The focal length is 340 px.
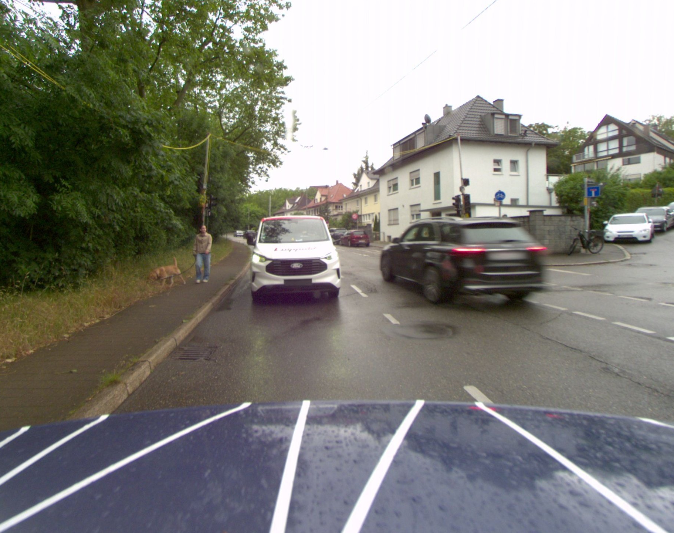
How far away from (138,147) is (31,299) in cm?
395

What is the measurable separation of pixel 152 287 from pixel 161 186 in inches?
116

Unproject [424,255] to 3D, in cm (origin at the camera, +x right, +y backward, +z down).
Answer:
(182, -738, -26)

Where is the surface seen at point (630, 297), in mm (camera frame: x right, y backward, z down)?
(6312, -8047, 621)

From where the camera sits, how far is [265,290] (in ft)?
22.1

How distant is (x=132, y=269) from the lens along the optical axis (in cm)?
904

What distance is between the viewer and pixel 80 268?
6932 millimetres

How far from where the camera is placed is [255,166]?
97.4 feet

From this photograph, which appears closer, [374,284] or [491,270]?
[491,270]

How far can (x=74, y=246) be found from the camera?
613cm

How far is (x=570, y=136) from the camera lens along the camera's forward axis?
72524 millimetres

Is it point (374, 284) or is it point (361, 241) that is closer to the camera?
point (374, 284)

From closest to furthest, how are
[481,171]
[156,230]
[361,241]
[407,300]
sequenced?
[407,300], [156,230], [481,171], [361,241]

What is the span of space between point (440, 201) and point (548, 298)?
21.9 metres

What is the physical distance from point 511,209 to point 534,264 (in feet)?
60.6

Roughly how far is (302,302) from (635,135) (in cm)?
6451

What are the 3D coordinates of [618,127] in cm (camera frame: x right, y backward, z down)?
(4186, -5259, -2095)

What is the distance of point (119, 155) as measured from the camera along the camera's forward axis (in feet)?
18.0

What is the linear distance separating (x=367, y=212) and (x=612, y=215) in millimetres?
35091

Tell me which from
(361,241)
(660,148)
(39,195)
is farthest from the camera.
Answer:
(660,148)

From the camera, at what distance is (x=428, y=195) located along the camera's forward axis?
2741cm

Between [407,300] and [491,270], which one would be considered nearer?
[491,270]

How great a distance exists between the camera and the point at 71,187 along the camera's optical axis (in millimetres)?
5217
